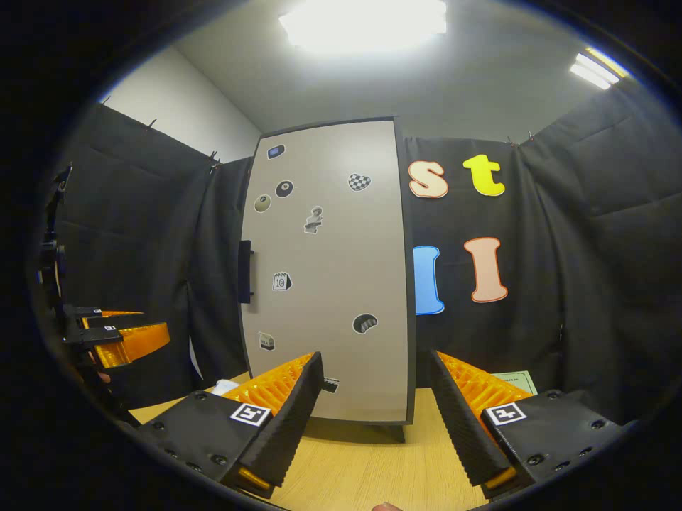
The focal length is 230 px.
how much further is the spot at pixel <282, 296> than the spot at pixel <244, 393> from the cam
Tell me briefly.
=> I'd say 0.256 m.
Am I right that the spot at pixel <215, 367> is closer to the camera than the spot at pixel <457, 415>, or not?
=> no
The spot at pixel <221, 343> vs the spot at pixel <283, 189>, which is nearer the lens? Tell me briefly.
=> The spot at pixel <283, 189> sits closer.
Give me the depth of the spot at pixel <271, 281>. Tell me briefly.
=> The depth is 0.349 m.
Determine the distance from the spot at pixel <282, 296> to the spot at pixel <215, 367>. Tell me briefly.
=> Somewhere around 0.865 m.
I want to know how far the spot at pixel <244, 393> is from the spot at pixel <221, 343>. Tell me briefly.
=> It comes to 0.970 m.
